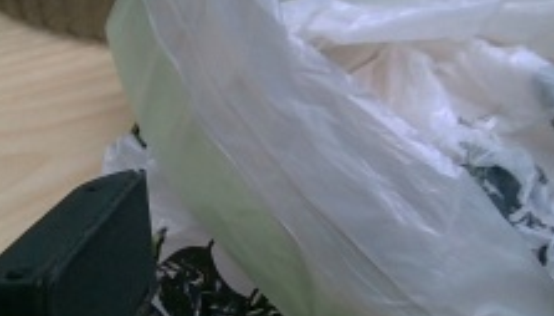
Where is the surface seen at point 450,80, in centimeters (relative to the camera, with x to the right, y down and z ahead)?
(7.1, -3.1, 21.8)

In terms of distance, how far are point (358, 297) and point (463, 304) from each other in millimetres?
17

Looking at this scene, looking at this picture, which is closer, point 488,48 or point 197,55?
point 197,55

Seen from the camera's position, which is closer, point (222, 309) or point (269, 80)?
point (269, 80)

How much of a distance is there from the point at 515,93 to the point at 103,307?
0.18 m

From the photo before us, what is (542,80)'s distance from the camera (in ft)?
0.68

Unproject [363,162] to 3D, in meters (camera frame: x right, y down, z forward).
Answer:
(0.015, 0.001, 0.092)

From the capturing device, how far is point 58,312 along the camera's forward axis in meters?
0.07

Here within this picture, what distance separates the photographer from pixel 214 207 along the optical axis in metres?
0.12

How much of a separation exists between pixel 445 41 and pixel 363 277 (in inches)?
6.30

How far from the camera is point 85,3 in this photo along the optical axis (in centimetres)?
23.3

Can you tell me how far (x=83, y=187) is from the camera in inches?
3.57

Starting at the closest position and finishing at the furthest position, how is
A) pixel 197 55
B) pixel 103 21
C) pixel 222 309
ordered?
pixel 197 55 → pixel 222 309 → pixel 103 21

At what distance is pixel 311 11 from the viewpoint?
21.2 cm

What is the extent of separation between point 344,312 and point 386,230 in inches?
0.68

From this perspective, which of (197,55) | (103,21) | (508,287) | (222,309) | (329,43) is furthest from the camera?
(103,21)

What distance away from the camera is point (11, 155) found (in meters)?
0.18

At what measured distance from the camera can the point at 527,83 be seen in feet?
0.69

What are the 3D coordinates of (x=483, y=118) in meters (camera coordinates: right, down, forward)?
(0.081, -0.016, 0.207)

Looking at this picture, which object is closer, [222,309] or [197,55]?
[197,55]

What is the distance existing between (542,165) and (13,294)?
178 mm

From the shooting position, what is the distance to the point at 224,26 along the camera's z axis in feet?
0.36

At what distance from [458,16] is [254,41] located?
147 millimetres
